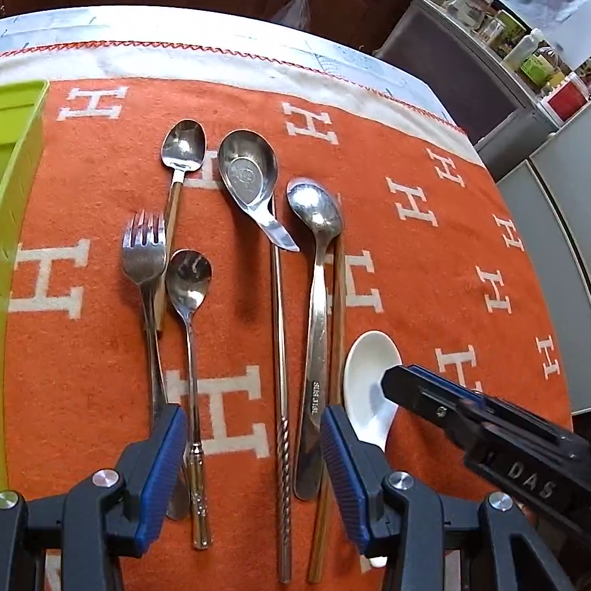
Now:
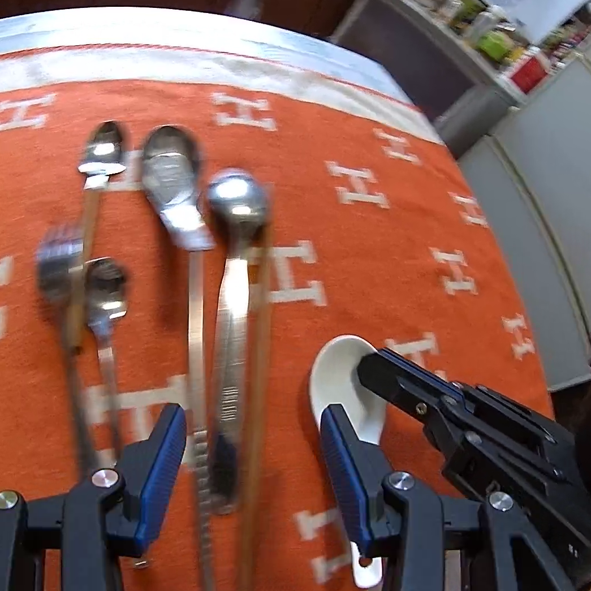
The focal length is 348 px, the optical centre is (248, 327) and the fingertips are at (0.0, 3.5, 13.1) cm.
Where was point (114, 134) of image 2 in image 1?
[192, 132]
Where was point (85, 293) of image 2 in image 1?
[168, 281]
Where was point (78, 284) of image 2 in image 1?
[160, 271]
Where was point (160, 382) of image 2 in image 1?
[237, 371]
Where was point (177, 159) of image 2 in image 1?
[253, 163]
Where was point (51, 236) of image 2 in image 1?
[134, 223]
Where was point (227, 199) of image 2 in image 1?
[306, 207]
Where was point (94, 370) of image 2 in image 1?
[174, 355]
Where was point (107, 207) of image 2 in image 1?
[187, 202]
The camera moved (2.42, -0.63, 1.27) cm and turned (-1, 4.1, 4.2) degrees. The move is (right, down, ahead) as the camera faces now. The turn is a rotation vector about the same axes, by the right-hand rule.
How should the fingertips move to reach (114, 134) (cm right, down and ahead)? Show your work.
Same point in image 1: (192, 132)
Lens distortion: too large to triangulate
Depth ~ 18.2 cm
Right of the camera ~ -8.4 cm
Down from the camera ~ -12.1 cm
From the fingertips = (right, down, depth) - fingertips = (-8.4, -12.1, 18.2) - (0.0, 3.5, 13.1) = (-8.4, -15.6, 5.1) cm
Between the fingers? no
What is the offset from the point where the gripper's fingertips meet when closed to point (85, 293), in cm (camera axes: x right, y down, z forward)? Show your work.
Same point in image 1: (168, 281)
Lens distortion: too large to triangulate
Depth ~ 14.6 cm
Right of the camera ~ -7.4 cm
Down from the camera ~ -1.5 cm
From the fingertips = (right, down, depth) - fingertips = (-7.4, -1.5, 14.6) - (0.0, 3.5, 13.1) = (-7.4, -5.0, 1.5) cm
Between the fingers? no
